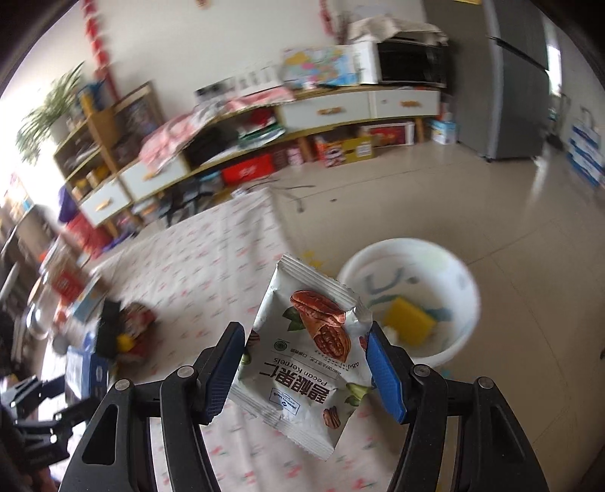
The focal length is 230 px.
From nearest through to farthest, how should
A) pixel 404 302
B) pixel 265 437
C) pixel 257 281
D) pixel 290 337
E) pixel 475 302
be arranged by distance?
1. pixel 290 337
2. pixel 265 437
3. pixel 475 302
4. pixel 257 281
5. pixel 404 302

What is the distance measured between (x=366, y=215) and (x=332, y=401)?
0.811 m

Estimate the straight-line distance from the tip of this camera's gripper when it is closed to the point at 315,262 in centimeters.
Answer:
61.8

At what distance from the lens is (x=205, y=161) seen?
42.14 inches

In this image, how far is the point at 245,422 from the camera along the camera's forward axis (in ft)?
0.631

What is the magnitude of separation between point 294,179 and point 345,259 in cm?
60.7

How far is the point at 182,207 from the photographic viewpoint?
1.130m

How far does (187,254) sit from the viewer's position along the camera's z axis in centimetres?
38.5

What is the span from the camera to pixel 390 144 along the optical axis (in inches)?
47.50

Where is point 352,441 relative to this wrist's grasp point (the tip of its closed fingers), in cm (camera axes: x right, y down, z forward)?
(4.4, 12.4, 3.8)

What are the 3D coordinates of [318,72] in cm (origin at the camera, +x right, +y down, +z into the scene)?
(8.1, -107.9, 96.1)

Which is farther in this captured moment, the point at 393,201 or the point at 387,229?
the point at 393,201

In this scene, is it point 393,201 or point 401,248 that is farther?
point 393,201

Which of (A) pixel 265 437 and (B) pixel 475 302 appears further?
(B) pixel 475 302

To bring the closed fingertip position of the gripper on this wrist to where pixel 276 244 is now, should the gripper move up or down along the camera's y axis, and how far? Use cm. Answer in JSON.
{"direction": "up", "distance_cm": 7.1}

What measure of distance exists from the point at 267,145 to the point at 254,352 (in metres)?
1.134

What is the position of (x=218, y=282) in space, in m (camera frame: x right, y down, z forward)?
(-0.125, 0.023, 0.325)

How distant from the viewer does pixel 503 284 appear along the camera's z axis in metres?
0.530

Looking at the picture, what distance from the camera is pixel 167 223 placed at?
1.060m

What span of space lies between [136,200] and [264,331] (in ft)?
4.534

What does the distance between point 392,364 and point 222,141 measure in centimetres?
131.1

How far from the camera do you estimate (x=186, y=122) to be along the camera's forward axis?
90.2 cm

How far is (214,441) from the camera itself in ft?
0.592

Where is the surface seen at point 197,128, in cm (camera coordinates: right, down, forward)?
(-50.3, -65.6, 88.4)

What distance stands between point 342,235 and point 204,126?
32.50 inches

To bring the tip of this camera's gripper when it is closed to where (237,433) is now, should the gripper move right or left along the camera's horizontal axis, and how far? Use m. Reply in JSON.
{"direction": "left", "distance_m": 0.068}

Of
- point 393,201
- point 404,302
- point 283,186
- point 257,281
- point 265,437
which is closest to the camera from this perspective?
point 265,437
